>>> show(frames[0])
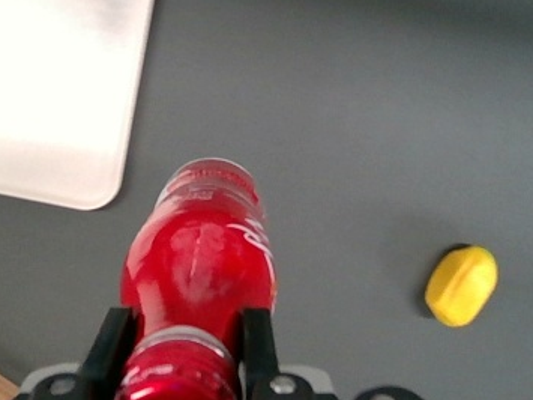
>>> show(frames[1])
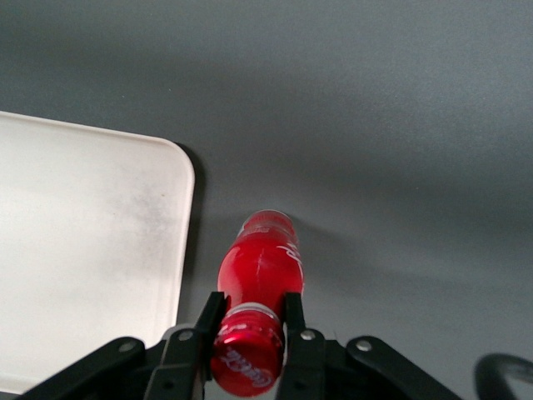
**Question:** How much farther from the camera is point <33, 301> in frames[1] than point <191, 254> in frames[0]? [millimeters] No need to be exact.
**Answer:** 143

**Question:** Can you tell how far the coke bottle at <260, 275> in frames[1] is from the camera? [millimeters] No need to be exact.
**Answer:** 156

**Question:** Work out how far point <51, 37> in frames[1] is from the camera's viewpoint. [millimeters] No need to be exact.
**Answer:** 277

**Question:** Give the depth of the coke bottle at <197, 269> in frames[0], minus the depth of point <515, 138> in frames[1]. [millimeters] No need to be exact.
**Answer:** -119

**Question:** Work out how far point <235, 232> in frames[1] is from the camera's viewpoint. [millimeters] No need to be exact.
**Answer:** 295

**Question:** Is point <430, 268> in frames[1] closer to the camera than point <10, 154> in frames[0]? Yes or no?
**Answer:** Yes

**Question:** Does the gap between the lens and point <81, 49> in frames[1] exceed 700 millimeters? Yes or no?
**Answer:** No

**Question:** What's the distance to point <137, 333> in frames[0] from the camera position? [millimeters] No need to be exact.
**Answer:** 147

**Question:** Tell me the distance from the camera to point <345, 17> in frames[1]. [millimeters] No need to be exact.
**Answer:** 270

